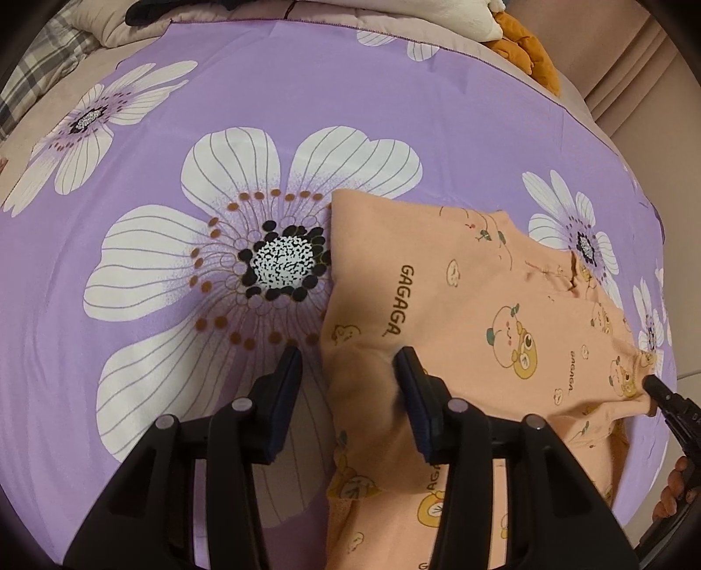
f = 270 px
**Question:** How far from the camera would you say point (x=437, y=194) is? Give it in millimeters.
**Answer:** 181 mm.

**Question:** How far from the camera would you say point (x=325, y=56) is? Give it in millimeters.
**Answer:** 235 mm.

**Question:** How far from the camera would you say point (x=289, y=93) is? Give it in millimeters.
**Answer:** 191 mm.

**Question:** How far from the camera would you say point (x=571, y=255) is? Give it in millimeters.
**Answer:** 205 mm.

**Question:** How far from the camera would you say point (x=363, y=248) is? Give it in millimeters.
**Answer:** 119 mm.

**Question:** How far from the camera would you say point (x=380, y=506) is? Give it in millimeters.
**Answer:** 93 mm.

